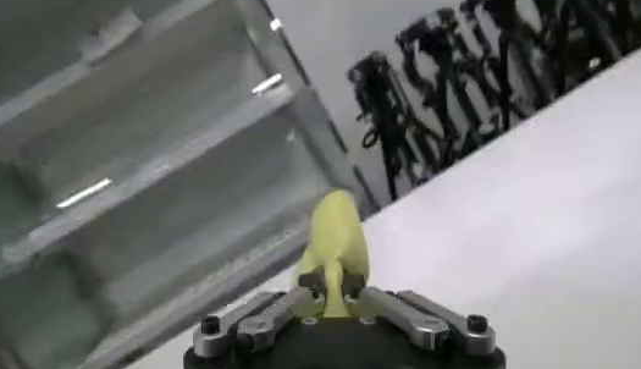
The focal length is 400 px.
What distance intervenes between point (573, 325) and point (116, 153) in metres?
1.46

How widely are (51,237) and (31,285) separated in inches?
7.30

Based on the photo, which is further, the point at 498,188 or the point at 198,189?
the point at 198,189

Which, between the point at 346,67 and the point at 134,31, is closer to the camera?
the point at 134,31

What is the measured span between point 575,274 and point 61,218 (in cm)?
114.2

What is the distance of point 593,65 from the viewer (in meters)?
1.25

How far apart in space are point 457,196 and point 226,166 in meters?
1.02

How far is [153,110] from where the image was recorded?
141.2 cm

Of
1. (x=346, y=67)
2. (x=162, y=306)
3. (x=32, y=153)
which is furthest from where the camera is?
(x=346, y=67)

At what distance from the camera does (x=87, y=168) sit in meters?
1.38

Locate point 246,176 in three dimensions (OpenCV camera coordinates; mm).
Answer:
(-269, -29, 1441)

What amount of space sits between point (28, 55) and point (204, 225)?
0.85 metres

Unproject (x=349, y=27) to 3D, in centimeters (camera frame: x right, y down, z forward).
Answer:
(12.0, -65.2, 167.3)

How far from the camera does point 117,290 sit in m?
1.40

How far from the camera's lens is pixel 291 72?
41.43 inches

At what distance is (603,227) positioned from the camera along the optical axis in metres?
0.33

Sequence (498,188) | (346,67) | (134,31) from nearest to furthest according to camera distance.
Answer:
(498,188) < (134,31) < (346,67)

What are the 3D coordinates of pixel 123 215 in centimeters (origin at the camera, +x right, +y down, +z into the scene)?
(-69.0, 10.9, 138.6)

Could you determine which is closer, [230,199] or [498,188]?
[498,188]

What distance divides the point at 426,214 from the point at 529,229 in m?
0.18

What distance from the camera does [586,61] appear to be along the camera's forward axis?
1282 mm

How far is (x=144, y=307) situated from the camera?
1290 mm

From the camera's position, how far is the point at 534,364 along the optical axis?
24.4 centimetres
